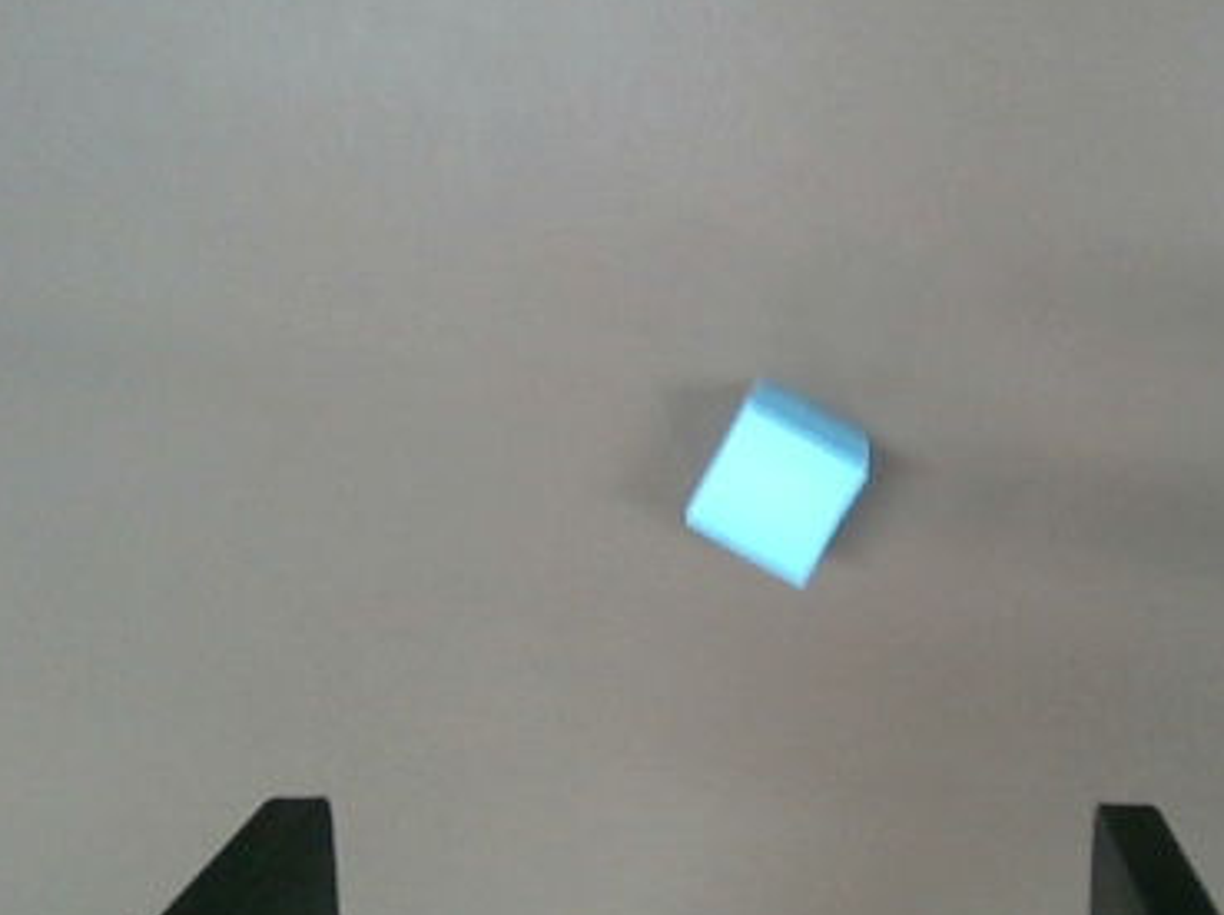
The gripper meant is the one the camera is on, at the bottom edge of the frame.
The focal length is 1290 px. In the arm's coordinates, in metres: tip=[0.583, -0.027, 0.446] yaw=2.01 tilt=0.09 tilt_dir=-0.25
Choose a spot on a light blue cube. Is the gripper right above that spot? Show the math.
Light blue cube: pixel (787, 475)
Going straight down, the gripper lands at: (827, 371)
Offset right in the picture ≈ -0.016 m
Offset up in the picture ≈ -0.038 m
Picture right, in the arm's axes = (cos(yaw), sin(yaw)) = (cos(2.01), sin(2.01)) = (-0.425, 0.905)
Picture up, in the arm's axes = (-sin(yaw), cos(yaw)) = (-0.905, -0.425)
Move = offset right * picture right + offset up * picture up = -0.016 * (-0.425, 0.905) + (-0.038) * (-0.905, -0.425) = (0.041, 0.002) m
New position = tip + move = (0.583, -0.027) + (0.041, 0.002) = (0.624, -0.025) m
Length of the move = sqrt(0.041^2 + 0.002^2) = 0.041 m
Lined up (within 0.02 m)? 0.041 >= 0.02, so no
